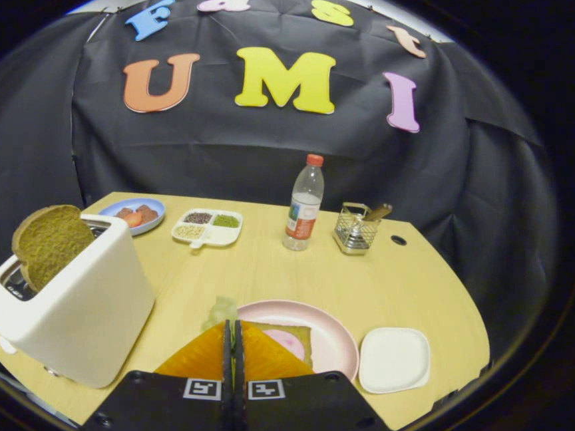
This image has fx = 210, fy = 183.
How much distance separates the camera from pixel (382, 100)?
67.3 cm

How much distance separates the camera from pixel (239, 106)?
66.5 cm

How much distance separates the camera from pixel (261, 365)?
7.8 cm

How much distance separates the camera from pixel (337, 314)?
32.6 cm

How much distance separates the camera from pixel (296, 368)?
7.5 cm

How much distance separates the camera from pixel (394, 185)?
84.9 cm

